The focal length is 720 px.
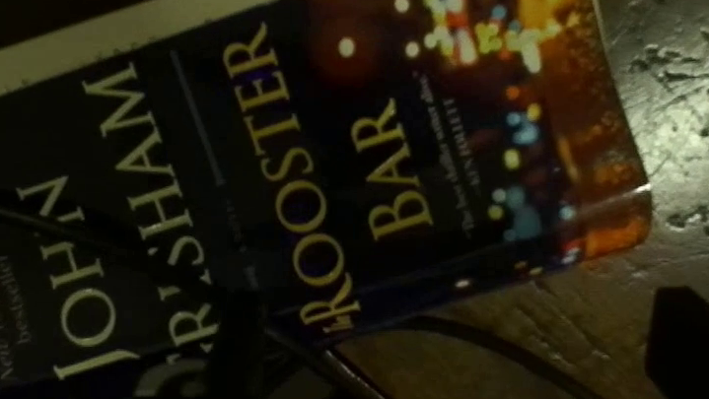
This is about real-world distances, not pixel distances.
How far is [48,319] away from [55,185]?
0.04m

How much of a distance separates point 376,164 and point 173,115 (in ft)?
0.18

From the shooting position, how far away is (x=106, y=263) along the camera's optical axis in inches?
7.37

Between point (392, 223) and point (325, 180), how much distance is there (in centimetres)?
2.1

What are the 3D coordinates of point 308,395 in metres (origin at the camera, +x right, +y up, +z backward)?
(-0.016, -0.067, -0.244)

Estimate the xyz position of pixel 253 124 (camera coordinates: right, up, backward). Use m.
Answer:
(-0.026, 0.019, -0.186)

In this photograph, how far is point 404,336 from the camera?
0.24 metres

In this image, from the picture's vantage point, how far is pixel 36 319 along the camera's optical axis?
18.6 cm

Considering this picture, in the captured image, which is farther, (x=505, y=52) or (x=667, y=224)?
(x=667, y=224)

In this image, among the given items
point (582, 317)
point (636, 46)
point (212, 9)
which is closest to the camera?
point (212, 9)

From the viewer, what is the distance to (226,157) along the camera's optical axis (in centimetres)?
18.6

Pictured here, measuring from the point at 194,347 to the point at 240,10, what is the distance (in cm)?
8.8

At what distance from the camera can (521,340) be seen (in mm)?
245

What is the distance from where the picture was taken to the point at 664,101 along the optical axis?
8.92 inches

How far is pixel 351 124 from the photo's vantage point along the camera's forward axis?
18.7 centimetres

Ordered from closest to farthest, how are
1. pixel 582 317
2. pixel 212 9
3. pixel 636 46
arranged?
1. pixel 212 9
2. pixel 636 46
3. pixel 582 317

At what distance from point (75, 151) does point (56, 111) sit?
0.01 metres

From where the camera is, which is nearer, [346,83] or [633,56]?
[346,83]

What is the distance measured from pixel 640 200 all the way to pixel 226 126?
0.356 ft

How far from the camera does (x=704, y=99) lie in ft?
0.75

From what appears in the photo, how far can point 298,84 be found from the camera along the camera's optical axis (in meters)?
0.18

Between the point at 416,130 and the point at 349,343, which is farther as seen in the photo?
the point at 349,343

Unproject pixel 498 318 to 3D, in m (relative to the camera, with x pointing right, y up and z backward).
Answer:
(0.048, -0.040, -0.242)
